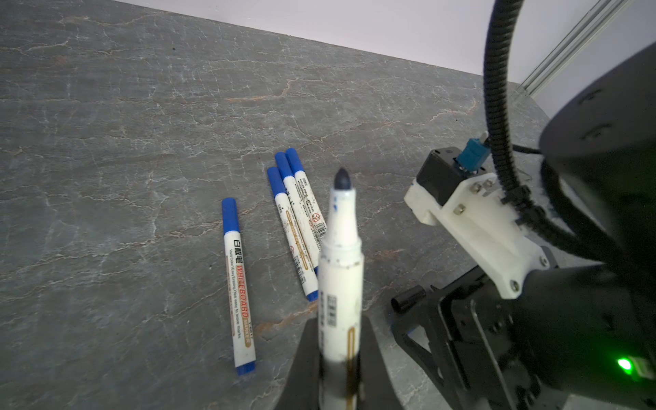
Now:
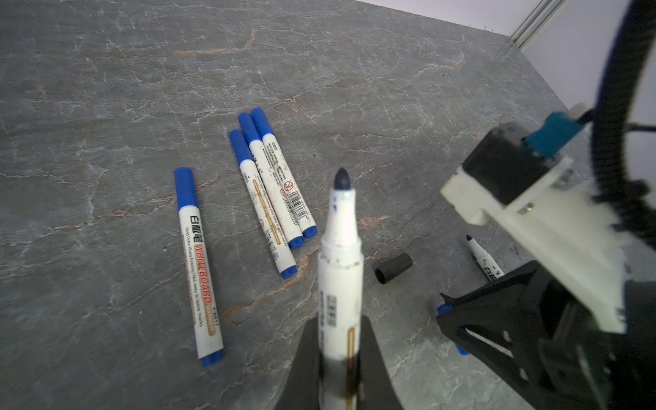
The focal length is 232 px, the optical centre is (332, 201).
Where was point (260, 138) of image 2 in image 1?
[293, 174]
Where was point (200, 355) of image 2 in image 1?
[236, 364]
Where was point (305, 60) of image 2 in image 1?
[332, 106]
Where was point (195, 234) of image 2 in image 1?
[237, 255]
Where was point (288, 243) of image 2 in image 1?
[314, 269]
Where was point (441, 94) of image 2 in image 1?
[454, 138]
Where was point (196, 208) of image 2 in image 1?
[238, 233]
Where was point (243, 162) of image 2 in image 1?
[278, 195]
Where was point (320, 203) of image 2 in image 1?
hidden
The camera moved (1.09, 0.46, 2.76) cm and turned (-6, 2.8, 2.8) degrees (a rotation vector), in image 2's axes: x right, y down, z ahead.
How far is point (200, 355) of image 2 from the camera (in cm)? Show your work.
Same point in image 1: (236, 364)
Lens distortion: small, but non-square pixels can throw off triangulation
Depth by eye ≈ 14.2 cm
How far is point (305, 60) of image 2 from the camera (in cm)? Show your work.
Same point in image 1: (332, 106)
Lens distortion: small, but non-square pixels can throw off triangulation
Depth by eye ≈ 30.9 cm
